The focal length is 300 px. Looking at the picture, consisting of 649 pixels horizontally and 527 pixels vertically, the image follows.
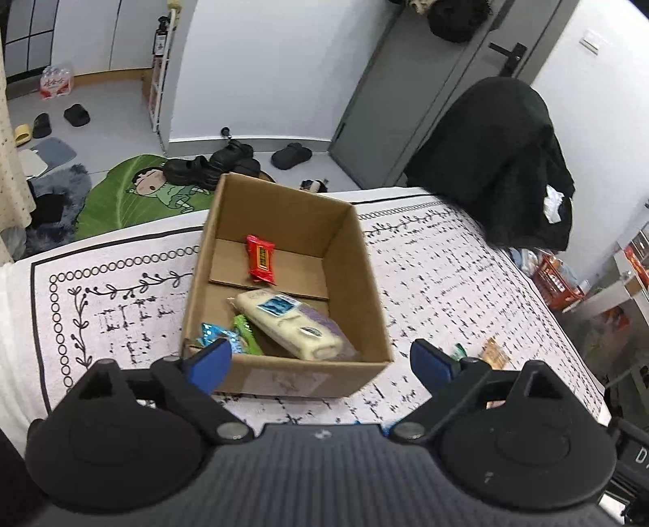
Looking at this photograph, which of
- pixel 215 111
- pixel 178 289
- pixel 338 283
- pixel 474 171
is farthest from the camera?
pixel 215 111

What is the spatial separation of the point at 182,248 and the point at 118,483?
323 mm

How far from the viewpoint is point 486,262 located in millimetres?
545

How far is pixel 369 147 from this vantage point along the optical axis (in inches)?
56.36

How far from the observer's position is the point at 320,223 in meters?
0.353

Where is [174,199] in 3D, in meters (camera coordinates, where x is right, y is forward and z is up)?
(-0.530, 0.974, 0.254)

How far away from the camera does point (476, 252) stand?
1.799 ft

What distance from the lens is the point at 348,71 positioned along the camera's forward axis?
126.5cm

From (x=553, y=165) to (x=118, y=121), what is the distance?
1.827 m

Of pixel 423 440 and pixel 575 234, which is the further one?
pixel 575 234

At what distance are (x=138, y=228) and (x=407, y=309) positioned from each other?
1.183ft

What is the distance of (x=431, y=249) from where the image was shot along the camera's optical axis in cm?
50.0

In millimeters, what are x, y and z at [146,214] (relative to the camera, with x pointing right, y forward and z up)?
(-592, 885, 189)

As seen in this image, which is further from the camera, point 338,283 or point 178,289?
point 338,283

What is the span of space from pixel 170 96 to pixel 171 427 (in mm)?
1335

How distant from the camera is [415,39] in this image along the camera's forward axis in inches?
40.92

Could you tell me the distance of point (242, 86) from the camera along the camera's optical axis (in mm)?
1073

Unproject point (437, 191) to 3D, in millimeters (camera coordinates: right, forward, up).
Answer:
(265, 634, 180)

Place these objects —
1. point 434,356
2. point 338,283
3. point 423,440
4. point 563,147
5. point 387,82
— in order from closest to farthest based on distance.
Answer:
point 423,440, point 434,356, point 338,283, point 563,147, point 387,82

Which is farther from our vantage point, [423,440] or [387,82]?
[387,82]

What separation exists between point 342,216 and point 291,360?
0.668 ft

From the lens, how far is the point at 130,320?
9.95 inches

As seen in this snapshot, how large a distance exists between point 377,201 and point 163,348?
1.402ft
